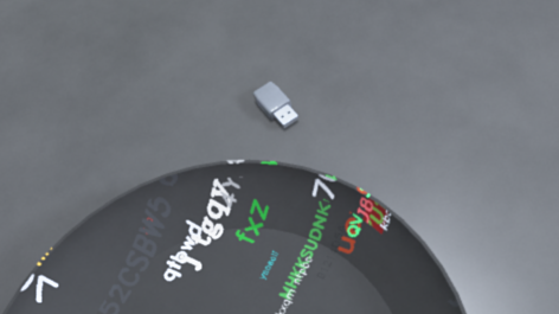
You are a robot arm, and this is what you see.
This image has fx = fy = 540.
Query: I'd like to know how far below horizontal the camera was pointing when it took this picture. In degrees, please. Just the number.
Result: 57
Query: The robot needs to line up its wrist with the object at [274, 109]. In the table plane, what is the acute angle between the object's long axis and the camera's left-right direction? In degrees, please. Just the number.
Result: 56
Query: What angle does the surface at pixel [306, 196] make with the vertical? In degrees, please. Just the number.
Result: 45
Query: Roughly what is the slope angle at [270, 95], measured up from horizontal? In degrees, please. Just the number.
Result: 0
